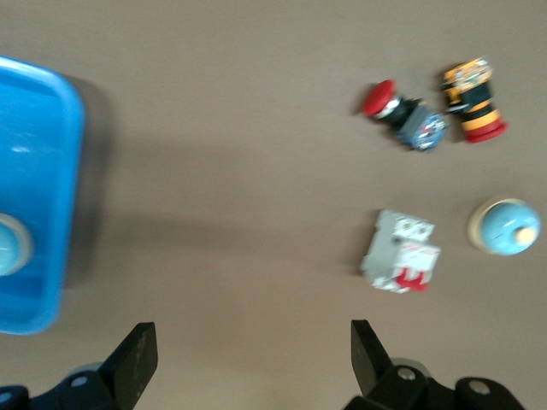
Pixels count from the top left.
How far forward of the tool tip is the white circuit breaker at (397, 264), along the tool axis?
0.146 meters
Estimate how far the white circuit breaker at (397, 264) sits to the left or right of the gripper tips.
Right 0.128 meters
